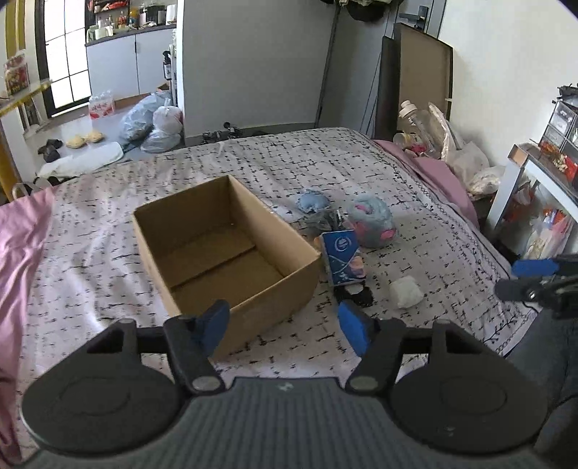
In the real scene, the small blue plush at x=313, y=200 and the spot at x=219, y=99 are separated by 126.9 cm, point to point.
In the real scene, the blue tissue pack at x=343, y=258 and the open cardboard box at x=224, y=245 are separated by 18.0 cm, point to point.
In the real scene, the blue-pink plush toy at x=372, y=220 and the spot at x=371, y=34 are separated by 133.6 cm, point to point.
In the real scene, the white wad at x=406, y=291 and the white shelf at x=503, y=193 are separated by 46.0 cm, point to point.
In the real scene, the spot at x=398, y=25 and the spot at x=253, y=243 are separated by 88.9 cm, point to point.
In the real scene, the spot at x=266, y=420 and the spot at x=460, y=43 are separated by 130.2 cm, point to point.
